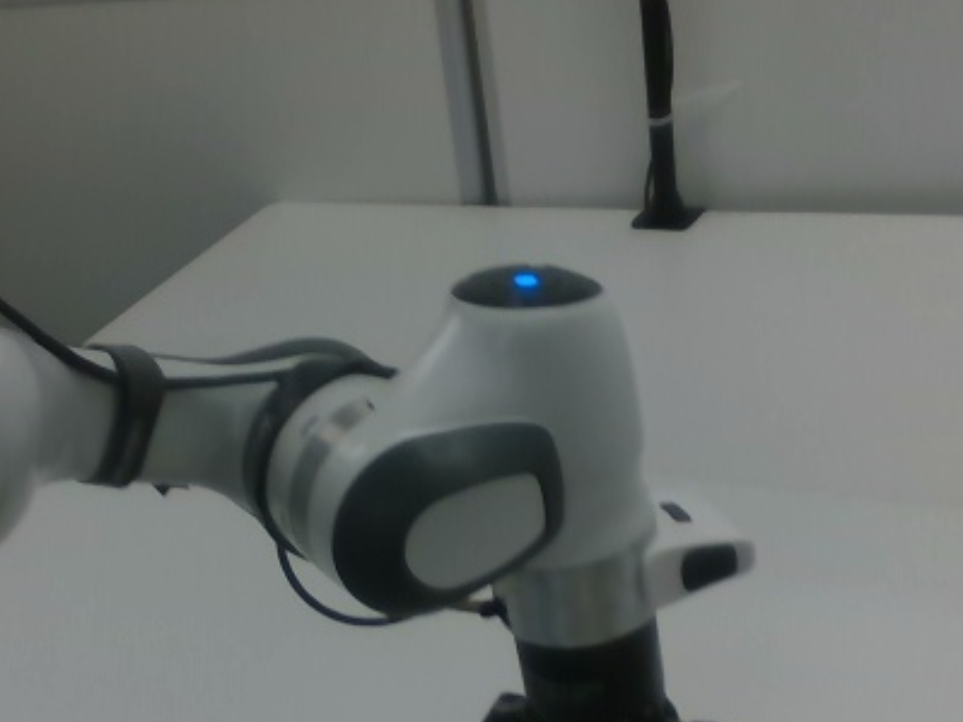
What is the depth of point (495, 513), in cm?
63.8
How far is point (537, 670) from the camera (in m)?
0.747
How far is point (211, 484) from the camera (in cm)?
72.4
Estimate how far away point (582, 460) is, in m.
0.667
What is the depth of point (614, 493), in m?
0.686
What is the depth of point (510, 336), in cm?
64.0
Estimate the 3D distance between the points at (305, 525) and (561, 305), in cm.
14.9
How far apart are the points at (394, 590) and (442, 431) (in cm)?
7.3
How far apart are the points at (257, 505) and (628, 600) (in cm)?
18.6
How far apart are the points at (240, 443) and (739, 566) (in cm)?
25.7
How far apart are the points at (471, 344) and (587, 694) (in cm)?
20.1
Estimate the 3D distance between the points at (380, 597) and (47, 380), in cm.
17.1
